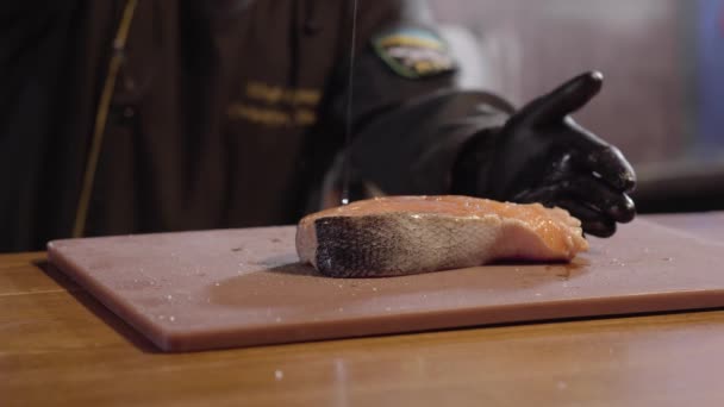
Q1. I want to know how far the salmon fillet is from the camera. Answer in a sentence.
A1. The salmon fillet lies at roughly 87.9 centimetres from the camera.

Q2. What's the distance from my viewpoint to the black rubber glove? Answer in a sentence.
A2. Measured from the camera, the black rubber glove is 103.5 centimetres away.

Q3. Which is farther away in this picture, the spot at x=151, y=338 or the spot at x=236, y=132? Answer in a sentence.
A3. Comparing the spot at x=151, y=338 with the spot at x=236, y=132, the object at greater depth is the spot at x=236, y=132.

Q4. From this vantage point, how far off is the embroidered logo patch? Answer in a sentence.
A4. The embroidered logo patch lies at roughly 147.9 centimetres from the camera.

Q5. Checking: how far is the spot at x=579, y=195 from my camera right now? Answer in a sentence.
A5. From the look of it, the spot at x=579, y=195 is 99.5 centimetres from the camera.

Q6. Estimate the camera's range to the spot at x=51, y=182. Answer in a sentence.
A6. The spot at x=51, y=182 is at a depth of 141.3 centimetres.

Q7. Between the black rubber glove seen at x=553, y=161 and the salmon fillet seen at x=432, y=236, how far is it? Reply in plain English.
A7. Straight-line distance, the salmon fillet seen at x=432, y=236 to the black rubber glove seen at x=553, y=161: 18.5 centimetres.

